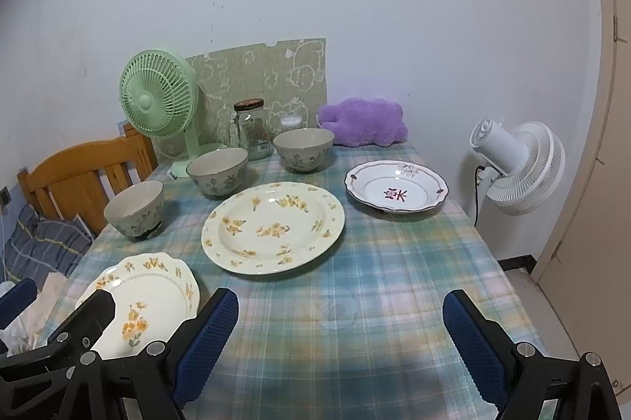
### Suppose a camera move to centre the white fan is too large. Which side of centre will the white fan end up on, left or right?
left

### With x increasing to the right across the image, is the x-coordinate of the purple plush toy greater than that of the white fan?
no

